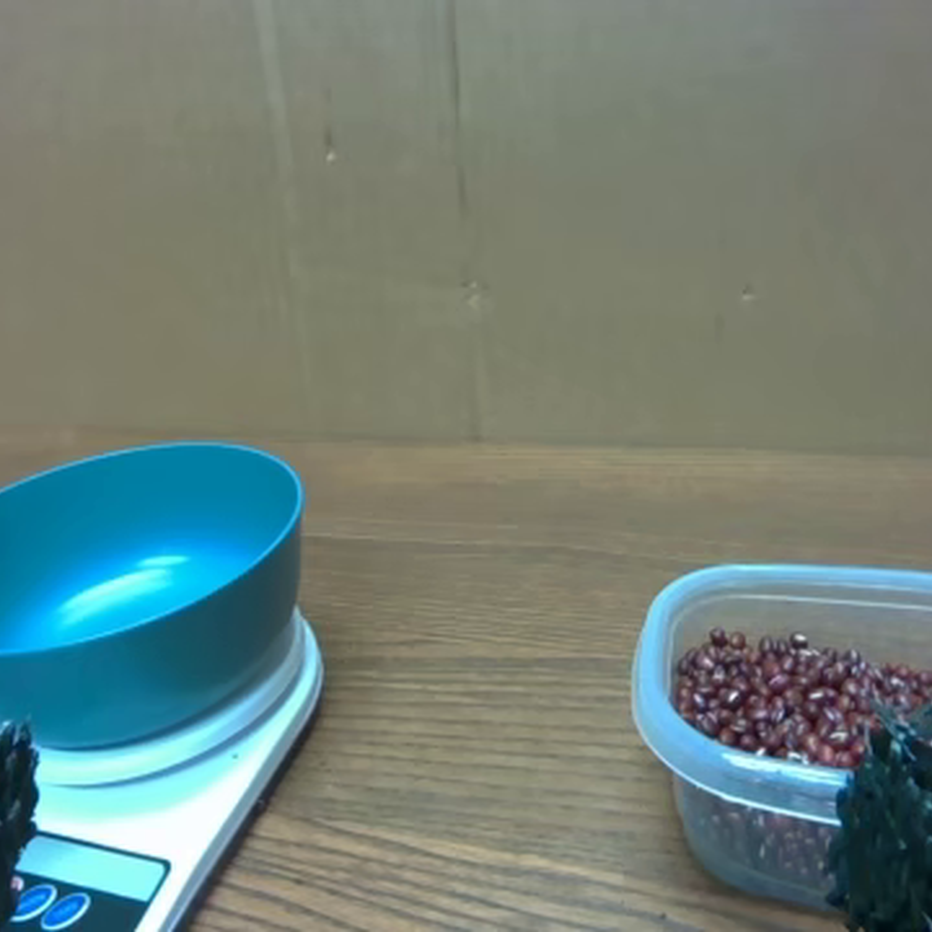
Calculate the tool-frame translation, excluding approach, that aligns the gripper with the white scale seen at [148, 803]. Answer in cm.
left 11.4 centimetres / down 17.8 centimetres
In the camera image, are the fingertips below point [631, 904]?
no
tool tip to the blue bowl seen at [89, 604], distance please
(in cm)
approximately 36.2 centimetres
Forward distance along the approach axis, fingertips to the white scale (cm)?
approximately 16.2 centimetres
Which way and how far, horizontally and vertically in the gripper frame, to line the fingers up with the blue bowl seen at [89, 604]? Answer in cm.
left 17.7 centimetres / down 16.2 centimetres
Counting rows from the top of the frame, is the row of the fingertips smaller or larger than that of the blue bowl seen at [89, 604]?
larger
